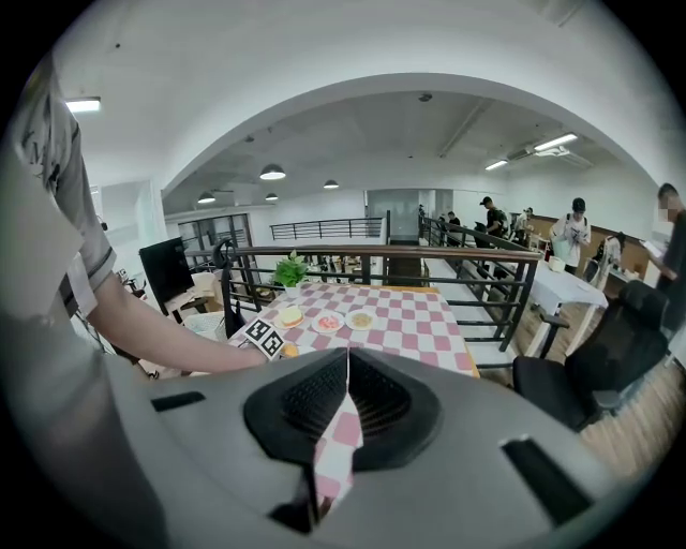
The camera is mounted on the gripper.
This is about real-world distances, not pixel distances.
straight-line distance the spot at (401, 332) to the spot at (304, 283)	77.8 centimetres
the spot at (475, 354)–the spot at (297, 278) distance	165.2 centimetres
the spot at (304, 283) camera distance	117.3 centimetres
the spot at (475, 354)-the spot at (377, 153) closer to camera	The spot at (475, 354)
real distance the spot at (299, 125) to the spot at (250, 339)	455.9 centimetres
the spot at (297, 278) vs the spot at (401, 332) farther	The spot at (297, 278)
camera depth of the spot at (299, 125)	298.8 centimetres
